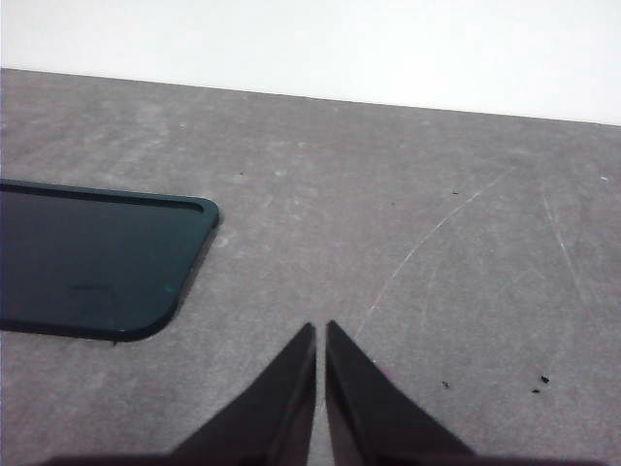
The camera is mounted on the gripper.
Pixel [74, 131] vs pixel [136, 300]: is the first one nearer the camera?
No.
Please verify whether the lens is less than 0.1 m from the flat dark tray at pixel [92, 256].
No.
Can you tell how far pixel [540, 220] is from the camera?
Roughly 0.423 m.
